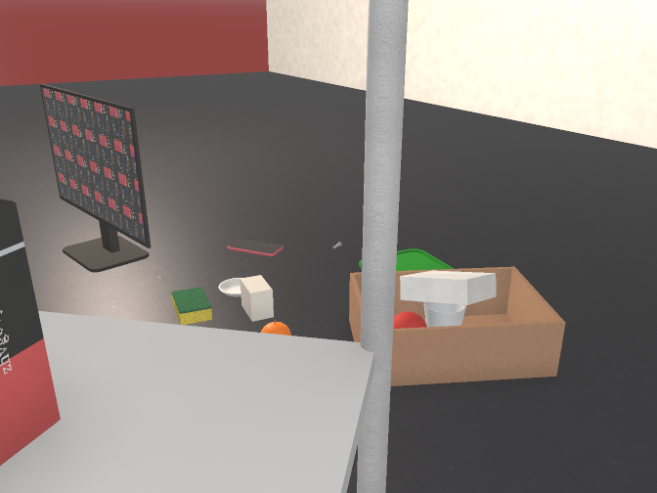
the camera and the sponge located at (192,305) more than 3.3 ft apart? Yes.
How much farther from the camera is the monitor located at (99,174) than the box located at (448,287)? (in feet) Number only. 1.5
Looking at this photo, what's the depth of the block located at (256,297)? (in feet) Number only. 4.4
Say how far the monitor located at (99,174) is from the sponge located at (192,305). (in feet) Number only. 1.6
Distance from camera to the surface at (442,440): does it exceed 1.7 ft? Yes.
